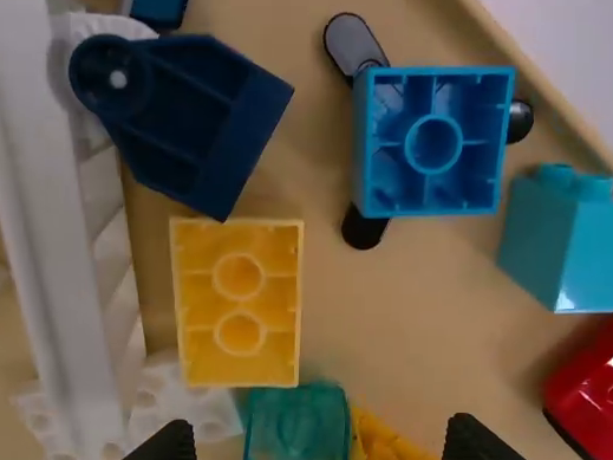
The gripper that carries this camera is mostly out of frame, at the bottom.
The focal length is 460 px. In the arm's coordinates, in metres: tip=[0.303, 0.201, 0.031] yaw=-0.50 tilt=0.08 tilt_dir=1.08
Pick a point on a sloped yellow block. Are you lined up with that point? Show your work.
Sloped yellow block: pixel (236, 267)
Where the gripper would land: (321, 315)
Offset right in the picture ≈ -0.022 m
Offset up in the picture ≈ 0.026 m
Picture right, in the arm's axes = (cos(yaw), sin(yaw)) = (cos(-0.50), sin(-0.50)) = (0.878, -0.479)
Picture up, in the arm's axes = (-sin(yaw), cos(yaw)) = (0.479, 0.878)
Move = offset right * picture right + offset up * picture up = -0.022 * (0.878, -0.479) + 0.026 * (0.479, 0.878) = (-0.007, 0.033) m
New position = tip + move = (0.303, 0.201) + (-0.007, 0.033) = (0.296, 0.234) m
Distance to move = sqrt((-0.007)^2 + 0.033^2) = 0.034 m
Lined up (within 0.02 m)? 0.034 >= 0.02, so no
